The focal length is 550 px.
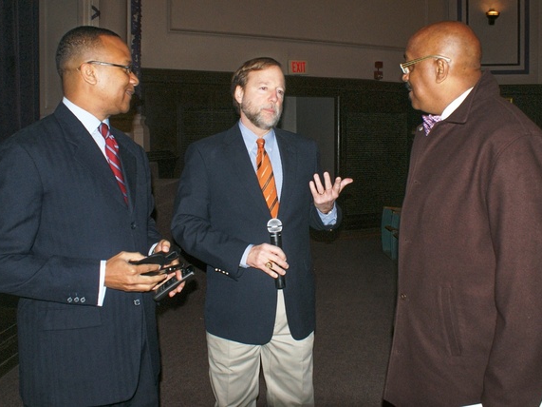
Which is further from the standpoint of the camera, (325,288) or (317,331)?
(325,288)

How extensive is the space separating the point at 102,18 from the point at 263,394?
411cm

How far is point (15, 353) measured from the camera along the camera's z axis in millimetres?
3669

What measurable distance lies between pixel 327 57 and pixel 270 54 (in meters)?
0.96

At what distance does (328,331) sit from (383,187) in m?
4.94

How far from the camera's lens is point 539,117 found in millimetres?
9308

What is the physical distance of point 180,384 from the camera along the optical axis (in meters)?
3.35

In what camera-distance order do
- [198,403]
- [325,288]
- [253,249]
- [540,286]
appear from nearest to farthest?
[540,286], [253,249], [198,403], [325,288]

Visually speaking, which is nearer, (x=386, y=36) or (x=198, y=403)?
(x=198, y=403)

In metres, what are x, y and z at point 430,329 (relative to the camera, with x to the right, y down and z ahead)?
(0.47, 0.37, 1.64)

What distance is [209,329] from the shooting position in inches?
88.5

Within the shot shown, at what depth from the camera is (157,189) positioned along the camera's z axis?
4.97 meters

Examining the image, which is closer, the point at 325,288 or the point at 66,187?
the point at 66,187

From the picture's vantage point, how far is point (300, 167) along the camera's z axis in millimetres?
2284

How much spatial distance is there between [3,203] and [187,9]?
6.29 metres

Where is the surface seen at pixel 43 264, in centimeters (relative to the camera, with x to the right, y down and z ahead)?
(-65, 17, 156)

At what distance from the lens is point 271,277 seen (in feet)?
6.95

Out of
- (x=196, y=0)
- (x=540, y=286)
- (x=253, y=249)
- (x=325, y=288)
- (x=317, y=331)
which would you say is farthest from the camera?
(x=196, y=0)

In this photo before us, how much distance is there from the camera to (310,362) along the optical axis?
2.28 metres

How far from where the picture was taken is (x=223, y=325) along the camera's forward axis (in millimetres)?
2200

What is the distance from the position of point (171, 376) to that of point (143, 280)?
208 cm

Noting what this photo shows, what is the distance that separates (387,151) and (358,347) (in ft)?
17.8

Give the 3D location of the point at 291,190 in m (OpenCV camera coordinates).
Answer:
(0.08, -0.05, 2.22)
